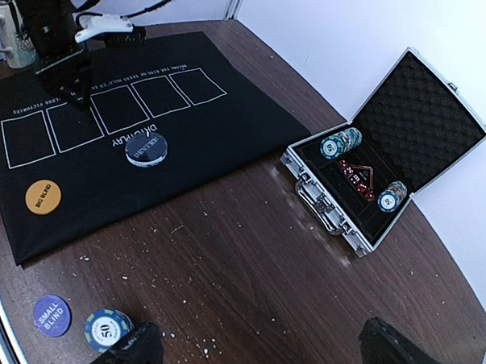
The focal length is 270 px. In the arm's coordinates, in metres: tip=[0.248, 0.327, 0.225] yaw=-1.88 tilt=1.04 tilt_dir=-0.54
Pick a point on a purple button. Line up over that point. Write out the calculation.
Purple button: pixel (52, 314)
Spot straight below the gripper: (189, 345)
Offset right in the image ~ -0.156 m
Offset up in the image ~ 0.007 m
Image right, in the arm's axes = (cos(yaw), sin(yaw)) = (cos(-1.88), sin(-1.88)) = (-0.304, -0.953)
Image up, in the arm's axes = (-sin(yaw), cos(yaw)) = (0.953, -0.304)
Move = offset right * image right + offset up * image up = -0.156 * (-0.304, -0.953) + 0.007 * (0.953, -0.304) = (0.054, 0.147) m
New position = tip + move = (0.248, 0.327) + (0.054, 0.147) = (0.302, 0.474) m
Distance to move = sqrt(0.054**2 + 0.147**2) = 0.157 m
Lined up before the move (within 0.02 m)? 0.157 >= 0.02, so no
